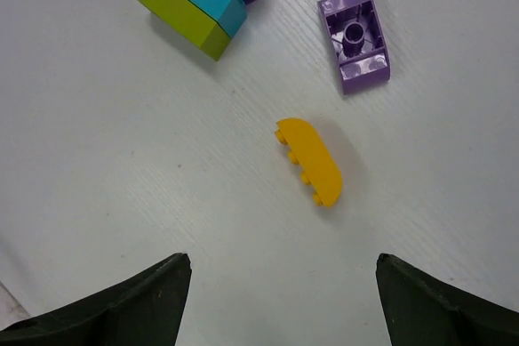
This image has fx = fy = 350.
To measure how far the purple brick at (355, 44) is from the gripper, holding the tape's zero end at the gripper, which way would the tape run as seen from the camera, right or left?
right
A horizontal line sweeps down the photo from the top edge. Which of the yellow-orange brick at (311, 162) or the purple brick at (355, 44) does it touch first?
the purple brick
